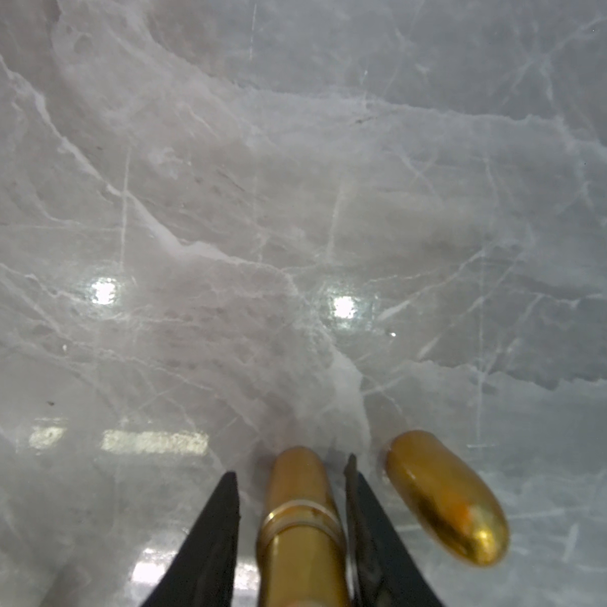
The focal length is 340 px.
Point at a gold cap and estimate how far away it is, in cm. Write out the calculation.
Position in the image: (453, 502)
Edge pixels: (420, 522), (477, 474)
Apparent span = √((477 − 420)² + (522 − 474)²) = 75 px
Real span ≈ 1.8 cm
Depth = focal length × real span / apparent span = 340 × 1.8 / 75 = 8.2 cm
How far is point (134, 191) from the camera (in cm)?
11.3
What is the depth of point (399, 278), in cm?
11.0
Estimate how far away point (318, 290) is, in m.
0.11
